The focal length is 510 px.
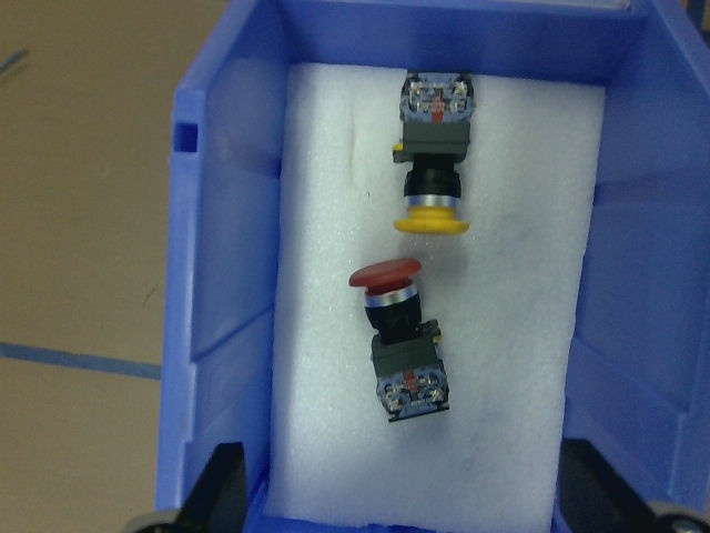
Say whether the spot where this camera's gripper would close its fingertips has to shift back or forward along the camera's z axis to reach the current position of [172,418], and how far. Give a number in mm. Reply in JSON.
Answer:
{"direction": "forward", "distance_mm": 32}

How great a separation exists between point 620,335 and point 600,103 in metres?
0.127

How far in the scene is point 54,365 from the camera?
340 mm

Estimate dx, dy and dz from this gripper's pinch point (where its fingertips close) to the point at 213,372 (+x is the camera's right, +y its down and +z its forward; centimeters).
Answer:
(-7.2, -1.4, 5.3)

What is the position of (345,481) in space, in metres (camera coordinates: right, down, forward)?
(-0.007, 0.124, 0.301)

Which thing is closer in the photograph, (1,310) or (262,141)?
(262,141)

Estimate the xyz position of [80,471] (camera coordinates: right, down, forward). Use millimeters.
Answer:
(-187, 136, 345)

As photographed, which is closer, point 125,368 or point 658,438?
point 658,438

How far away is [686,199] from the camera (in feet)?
0.640

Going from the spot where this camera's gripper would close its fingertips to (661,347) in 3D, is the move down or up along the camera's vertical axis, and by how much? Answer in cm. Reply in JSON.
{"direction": "up", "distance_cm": 2.7}

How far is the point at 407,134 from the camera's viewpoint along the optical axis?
0.255 metres

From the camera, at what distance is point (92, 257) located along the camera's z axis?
33.1cm

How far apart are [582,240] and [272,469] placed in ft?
0.720

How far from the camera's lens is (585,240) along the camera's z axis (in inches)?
11.06

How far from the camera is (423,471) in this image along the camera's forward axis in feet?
0.976

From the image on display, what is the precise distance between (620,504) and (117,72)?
34.1 cm

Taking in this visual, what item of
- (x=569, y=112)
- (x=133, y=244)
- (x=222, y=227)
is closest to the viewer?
(x=222, y=227)

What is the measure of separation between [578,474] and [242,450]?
8.9 cm

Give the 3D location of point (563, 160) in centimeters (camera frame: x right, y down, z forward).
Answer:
(11.1, -5.9, 27.9)

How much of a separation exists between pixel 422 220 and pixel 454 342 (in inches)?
3.05

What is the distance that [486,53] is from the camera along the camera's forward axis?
267mm

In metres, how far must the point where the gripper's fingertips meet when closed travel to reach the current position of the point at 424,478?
0.154

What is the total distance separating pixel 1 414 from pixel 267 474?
0.629ft

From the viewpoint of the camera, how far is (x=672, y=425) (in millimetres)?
184

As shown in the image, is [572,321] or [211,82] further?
[572,321]

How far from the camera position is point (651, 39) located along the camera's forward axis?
0.231 m

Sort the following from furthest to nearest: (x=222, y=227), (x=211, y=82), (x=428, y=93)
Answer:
(x=428, y=93)
(x=222, y=227)
(x=211, y=82)
